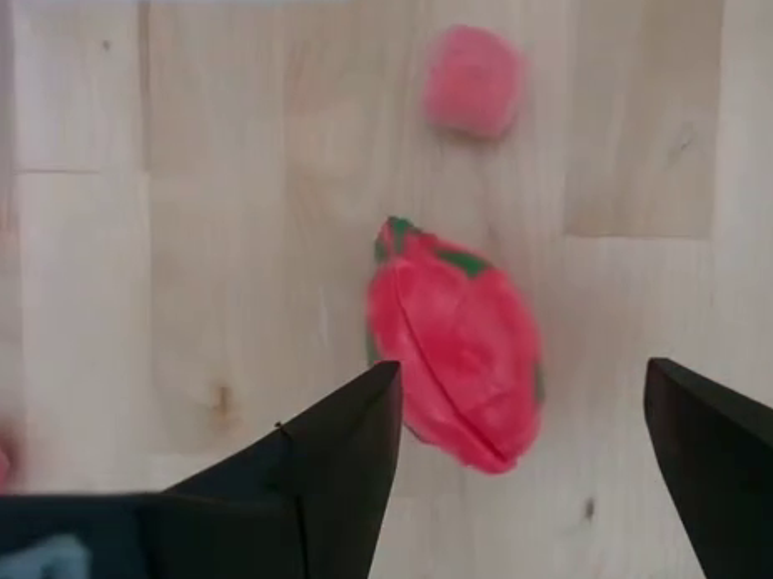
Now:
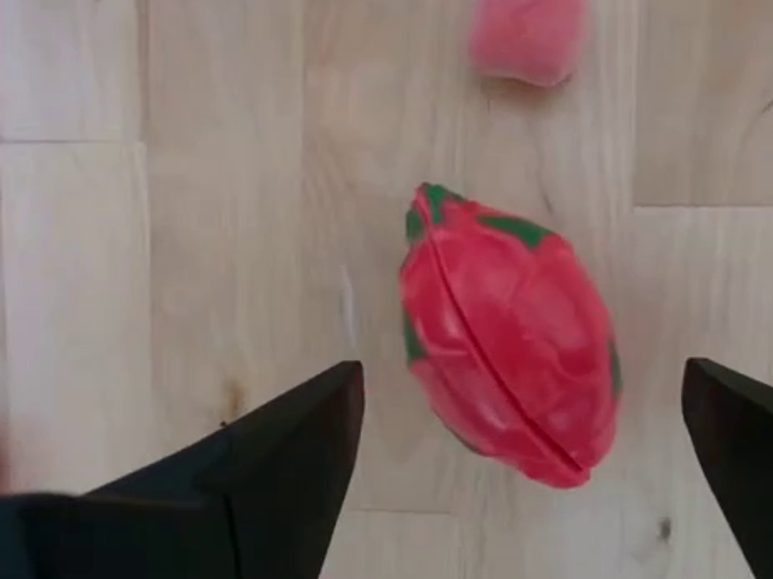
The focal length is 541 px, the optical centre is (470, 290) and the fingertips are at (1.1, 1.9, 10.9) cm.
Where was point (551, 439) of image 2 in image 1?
[481, 432]
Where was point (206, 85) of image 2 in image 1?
[201, 125]
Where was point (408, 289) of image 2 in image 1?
[371, 306]
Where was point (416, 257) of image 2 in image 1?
[379, 280]
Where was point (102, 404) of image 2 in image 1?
[108, 400]
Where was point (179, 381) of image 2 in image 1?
[175, 381]
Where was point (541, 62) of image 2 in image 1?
[484, 118]
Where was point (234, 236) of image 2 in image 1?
[224, 257]
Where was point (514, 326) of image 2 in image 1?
[454, 341]
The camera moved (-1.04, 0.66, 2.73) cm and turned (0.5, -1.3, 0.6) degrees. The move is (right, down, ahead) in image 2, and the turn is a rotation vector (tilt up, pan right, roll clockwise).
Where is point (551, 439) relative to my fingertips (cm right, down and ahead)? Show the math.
Same point in image 1: (481, 432)
Lens distortion: small
Without the rotation = (481, 432) rotated by (-0.5, 1.3, -0.6) degrees = (495, 437)
Parallax in x = 495 - 551 = -56 px
Pixels from centre = 495 - 470 = 25 px
Depth = (focal length × move right - pixels from centre × move ahead) / parallax = (541 × (-1.04) - 25 × 2.73) / (-56) = (-562.64 - 68.25) / (-56) = -630.89 / (-56) = 11.3 cm
Right of the camera = (x - centre x) × depth / focal length = (551 - 470) × 11.3 / 541 = 1.7 cm
Down from the camera = (y - centre y) × depth / focal length = (439 - 290) × 11.3 / 541 = 3.1 cm
Offset = (right, down, depth) - fingertips = (1.7, 3.1, 11.3) - (1.1, 1.9, 10.9) = (0.6, 1.2, 0.4) cm
If I closed now, would that point be between the fingertips? maybe
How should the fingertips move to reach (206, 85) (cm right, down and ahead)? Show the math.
Same point in image 1: (201, 125)
Lens distortion: small
Without the rotation = (201, 125) rotated by (-0.5, 1.3, -0.6) degrees = (215, 135)
Parallax in y = 135 - 85 = 50 px
Pixels from centre = 135 - 290 = -155 px
Depth = (focal length × move down - pixels from centre × move ahead) / parallax = (541 × 0.66 - (-155) × 2.73) / 50 = (357.06 - (-423.15)) / 50 = 780.21 / 50 = 15.6 cm
Right of the camera = (x - centre x) × depth / focal length = (206 - 470) × 15.6 / 541 = -7.6 cm
Down from the camera = (y - centre y) × depth / focal length = (85 - 290) × 15.6 / 541 = -5.9 cm
Offset = (right, down, depth) - fingertips = (-7.6, -5.9, 15.6) - (1.1, 1.9, 10.9) = (-8.7, -7.8, 4.7) cm
If I closed now, would that point be between the fingertips? no
